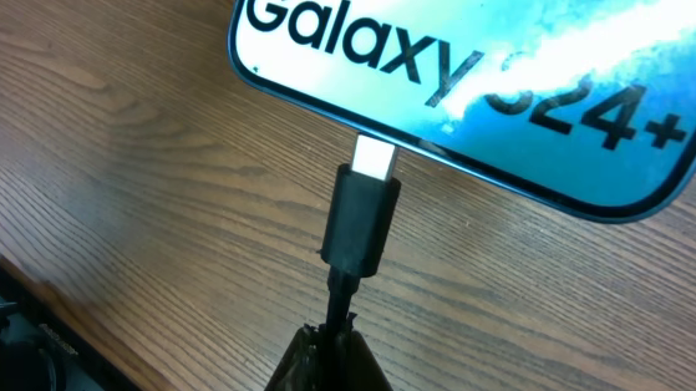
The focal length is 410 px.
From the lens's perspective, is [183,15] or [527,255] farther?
[183,15]

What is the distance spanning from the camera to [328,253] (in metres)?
0.087

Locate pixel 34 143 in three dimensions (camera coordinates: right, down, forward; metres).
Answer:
(-0.303, -0.050, 0.380)

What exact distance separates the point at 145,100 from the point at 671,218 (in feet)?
1.261

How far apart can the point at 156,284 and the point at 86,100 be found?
18.6 centimetres

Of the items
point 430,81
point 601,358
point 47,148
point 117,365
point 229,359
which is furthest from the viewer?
point 47,148

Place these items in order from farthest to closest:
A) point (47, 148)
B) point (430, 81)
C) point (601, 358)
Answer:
point (47, 148)
point (601, 358)
point (430, 81)

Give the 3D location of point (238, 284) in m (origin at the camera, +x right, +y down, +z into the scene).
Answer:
(-0.082, 0.067, 0.299)

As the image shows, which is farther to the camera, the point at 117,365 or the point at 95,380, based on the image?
the point at 117,365

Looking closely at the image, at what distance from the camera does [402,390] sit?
25.7 cm

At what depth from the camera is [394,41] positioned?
6.4 centimetres

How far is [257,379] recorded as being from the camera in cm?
28.7

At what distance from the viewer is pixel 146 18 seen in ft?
1.156

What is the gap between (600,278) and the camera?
231mm

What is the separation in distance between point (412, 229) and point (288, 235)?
89mm

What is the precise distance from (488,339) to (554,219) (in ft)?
0.269

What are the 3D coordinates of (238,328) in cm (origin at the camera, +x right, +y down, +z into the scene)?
(-8.1, 9.8, 29.6)

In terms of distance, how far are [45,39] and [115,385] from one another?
0.334m

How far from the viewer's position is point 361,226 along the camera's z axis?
83 millimetres

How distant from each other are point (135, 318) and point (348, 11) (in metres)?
0.339

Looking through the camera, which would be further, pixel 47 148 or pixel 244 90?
pixel 47 148

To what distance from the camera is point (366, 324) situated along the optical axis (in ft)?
0.878

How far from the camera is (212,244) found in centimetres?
30.9
